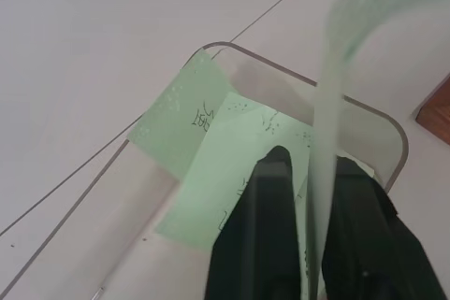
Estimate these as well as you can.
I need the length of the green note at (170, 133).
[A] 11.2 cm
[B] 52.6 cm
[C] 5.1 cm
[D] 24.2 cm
[C]
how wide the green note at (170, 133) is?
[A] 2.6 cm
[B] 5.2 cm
[A]
